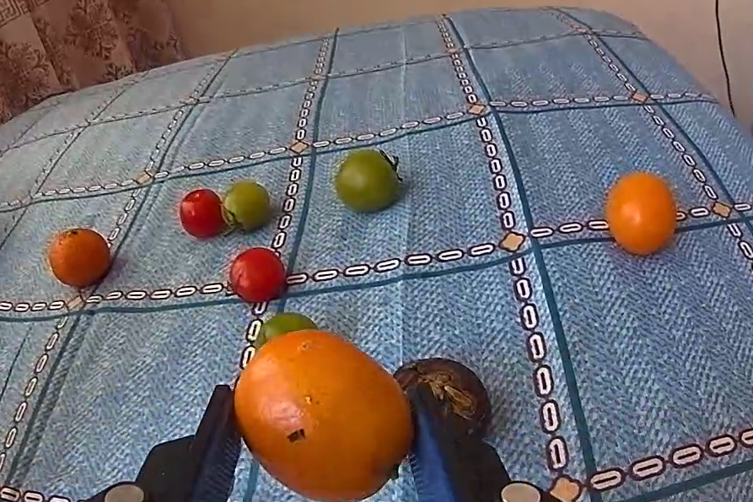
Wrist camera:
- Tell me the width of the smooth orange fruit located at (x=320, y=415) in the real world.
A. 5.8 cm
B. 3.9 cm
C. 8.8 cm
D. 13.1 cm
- B
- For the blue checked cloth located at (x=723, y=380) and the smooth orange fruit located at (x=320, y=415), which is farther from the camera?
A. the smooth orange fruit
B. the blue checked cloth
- B
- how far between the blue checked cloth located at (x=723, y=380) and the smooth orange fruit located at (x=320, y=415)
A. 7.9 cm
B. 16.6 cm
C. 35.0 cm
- B
